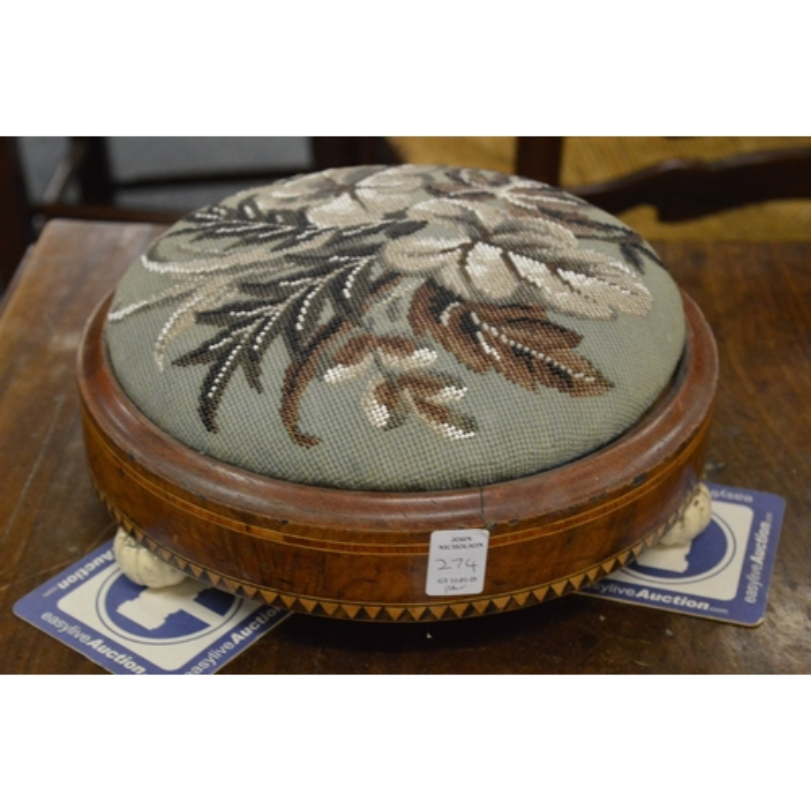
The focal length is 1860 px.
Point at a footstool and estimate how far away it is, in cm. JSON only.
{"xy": [396, 394], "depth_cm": 88.3}
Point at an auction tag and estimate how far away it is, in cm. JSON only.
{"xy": [145, 618], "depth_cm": 96.6}
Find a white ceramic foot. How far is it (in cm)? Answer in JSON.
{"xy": [143, 563], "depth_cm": 95.9}
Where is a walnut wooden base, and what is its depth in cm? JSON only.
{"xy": [396, 527], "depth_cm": 86.8}
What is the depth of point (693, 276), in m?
1.28
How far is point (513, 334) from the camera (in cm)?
91.3
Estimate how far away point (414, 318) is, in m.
0.92
